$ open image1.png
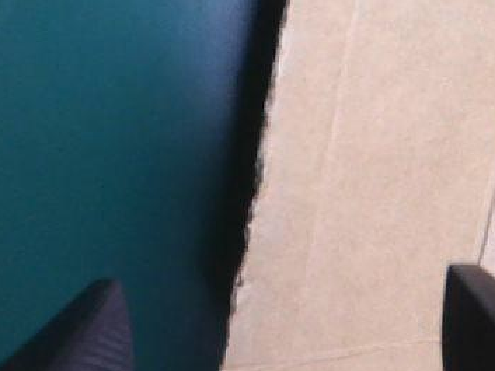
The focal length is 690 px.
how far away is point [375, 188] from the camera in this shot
Roughly 221 mm.
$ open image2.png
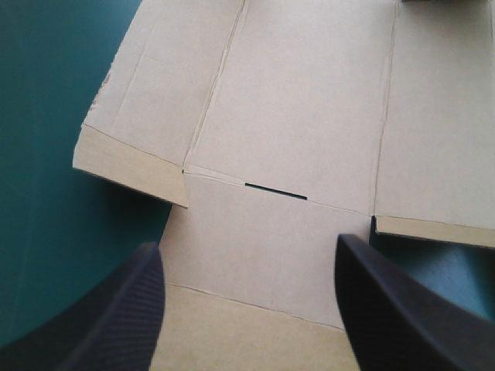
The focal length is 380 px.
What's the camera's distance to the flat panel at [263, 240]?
Roughly 340 mm.
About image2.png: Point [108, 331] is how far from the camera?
Roughly 77 mm.
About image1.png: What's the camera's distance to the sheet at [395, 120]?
Roughly 220 mm.
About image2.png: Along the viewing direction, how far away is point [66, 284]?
Roughly 323 mm.
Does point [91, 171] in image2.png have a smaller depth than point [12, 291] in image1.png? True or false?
False.
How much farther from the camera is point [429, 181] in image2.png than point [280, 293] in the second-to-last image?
151 mm.
